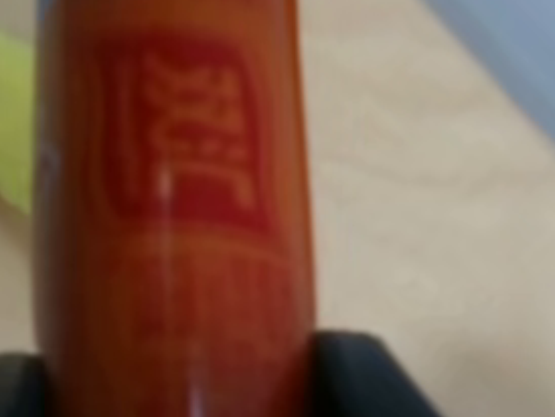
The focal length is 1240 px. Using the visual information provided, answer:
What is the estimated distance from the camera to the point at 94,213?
110 millimetres

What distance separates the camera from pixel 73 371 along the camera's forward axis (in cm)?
10.8

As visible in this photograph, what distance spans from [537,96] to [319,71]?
3.41 inches

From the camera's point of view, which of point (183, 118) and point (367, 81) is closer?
point (183, 118)

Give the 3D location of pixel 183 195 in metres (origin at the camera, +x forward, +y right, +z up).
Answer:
(0.109, -0.008, 0.001)

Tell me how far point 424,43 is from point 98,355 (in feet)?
1.189

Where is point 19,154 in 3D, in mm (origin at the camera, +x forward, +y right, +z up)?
(359, -75, 16)

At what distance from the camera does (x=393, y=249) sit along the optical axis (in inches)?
16.45

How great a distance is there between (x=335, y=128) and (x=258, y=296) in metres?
0.322

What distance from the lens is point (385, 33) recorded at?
45.1 centimetres

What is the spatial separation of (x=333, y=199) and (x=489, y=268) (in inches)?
2.32

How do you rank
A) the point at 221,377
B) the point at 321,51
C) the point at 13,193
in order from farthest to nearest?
the point at 321,51
the point at 13,193
the point at 221,377

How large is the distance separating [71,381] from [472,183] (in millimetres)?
342

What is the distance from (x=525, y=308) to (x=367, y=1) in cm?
12.4

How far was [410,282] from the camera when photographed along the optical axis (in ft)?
1.362

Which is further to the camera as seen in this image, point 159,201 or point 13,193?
point 13,193

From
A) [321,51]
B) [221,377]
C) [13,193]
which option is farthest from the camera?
[321,51]

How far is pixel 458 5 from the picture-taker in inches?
18.30

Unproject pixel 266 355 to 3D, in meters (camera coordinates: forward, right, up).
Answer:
(0.108, -0.001, -0.013)

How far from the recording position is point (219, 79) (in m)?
0.113

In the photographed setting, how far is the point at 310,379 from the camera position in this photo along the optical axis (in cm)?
11.3

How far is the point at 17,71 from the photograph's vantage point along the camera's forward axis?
1.171 ft
